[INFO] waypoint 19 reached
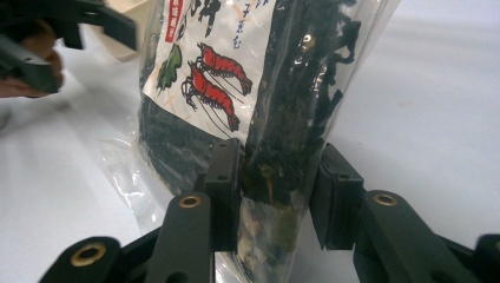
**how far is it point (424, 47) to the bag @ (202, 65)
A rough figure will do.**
0.19m

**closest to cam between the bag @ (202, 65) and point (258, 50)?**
point (258, 50)

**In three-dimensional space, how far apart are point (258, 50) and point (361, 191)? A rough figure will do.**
0.06m

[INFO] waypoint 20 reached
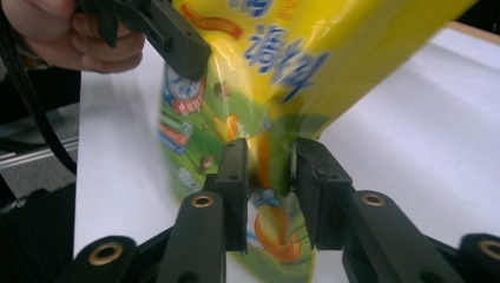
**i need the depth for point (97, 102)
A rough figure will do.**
0.26m

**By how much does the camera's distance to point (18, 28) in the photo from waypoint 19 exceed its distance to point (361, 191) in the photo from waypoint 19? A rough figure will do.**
0.13m

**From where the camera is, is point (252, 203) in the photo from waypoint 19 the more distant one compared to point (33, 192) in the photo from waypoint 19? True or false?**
false

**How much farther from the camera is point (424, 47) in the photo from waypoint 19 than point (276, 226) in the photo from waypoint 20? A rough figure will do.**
0.10m

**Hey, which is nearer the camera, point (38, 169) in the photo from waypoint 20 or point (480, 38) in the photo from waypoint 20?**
point (480, 38) in the photo from waypoint 20

